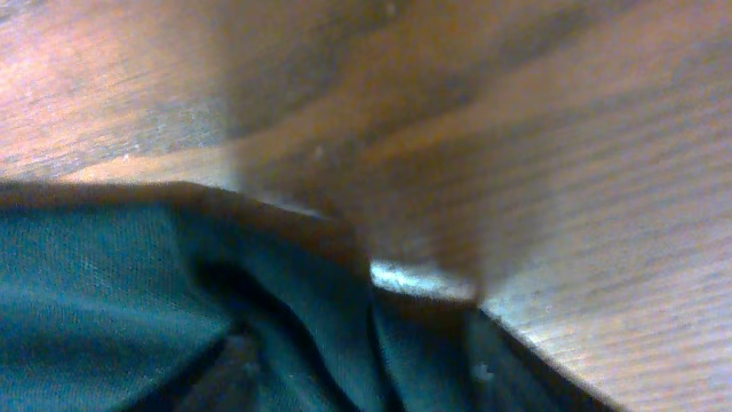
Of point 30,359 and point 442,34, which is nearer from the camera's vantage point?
point 442,34

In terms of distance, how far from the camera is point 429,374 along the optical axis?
0.091m

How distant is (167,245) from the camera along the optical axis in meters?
0.085

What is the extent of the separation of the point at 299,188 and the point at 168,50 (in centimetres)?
3.8

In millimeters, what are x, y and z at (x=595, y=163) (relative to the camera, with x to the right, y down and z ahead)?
(49, -9, 78)

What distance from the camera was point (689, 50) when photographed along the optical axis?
69 millimetres

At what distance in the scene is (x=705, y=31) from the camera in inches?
2.64

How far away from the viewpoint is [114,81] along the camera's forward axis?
0.077 m

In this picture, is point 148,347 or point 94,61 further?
point 148,347

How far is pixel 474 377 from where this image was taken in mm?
79

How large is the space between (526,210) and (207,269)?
0.075 m

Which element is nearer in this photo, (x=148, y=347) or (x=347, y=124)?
(x=347, y=124)

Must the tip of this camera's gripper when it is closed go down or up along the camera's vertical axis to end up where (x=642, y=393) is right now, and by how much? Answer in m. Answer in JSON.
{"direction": "down", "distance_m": 0.018}

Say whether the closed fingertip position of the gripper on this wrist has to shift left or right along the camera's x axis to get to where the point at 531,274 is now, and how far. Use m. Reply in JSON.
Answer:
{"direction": "right", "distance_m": 0.041}

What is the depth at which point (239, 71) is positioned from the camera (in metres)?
0.074

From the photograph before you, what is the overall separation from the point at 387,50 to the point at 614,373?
10.4 cm

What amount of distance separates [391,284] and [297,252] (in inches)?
0.97

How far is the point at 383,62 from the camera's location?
0.237ft

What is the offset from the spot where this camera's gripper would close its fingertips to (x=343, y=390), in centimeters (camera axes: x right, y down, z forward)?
(-0.5, 1.3, 0.1)

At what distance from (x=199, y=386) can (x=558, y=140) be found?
0.083 m

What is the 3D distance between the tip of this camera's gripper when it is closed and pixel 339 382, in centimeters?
1.2

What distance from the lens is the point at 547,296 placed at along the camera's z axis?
0.092 m

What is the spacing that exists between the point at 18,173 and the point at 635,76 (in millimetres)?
135

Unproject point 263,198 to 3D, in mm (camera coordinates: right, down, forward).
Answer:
(-23, -1, 85)

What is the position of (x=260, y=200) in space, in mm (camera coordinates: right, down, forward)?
(-24, -1, 86)
